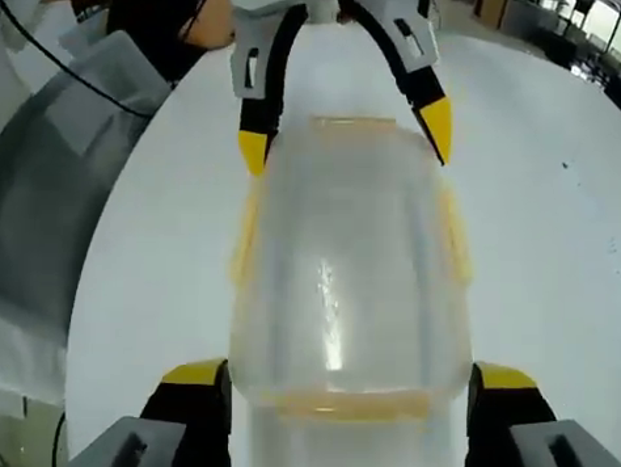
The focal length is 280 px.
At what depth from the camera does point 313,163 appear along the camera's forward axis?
7.89 inches

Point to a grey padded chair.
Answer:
(38,213)

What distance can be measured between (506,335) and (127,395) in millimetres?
309

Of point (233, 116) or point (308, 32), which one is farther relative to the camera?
point (308, 32)

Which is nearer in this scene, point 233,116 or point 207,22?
point 233,116

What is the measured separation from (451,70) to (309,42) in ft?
0.910

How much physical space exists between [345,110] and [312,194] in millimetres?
178

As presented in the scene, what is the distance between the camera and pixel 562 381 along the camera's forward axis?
12.9 centimetres

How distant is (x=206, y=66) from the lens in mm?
450

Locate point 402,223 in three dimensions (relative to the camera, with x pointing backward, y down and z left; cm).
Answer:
(-17.3, -0.7, -6.0)

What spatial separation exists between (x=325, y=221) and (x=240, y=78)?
0.108 meters

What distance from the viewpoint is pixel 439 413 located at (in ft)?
0.468

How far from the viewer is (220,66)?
1.433 feet

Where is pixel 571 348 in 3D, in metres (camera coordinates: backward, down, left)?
(-0.141, 0.098, -0.220)

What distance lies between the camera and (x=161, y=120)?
1.170 feet

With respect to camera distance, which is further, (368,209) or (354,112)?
(354,112)

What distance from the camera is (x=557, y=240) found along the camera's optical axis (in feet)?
0.642

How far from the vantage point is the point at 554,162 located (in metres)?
0.252
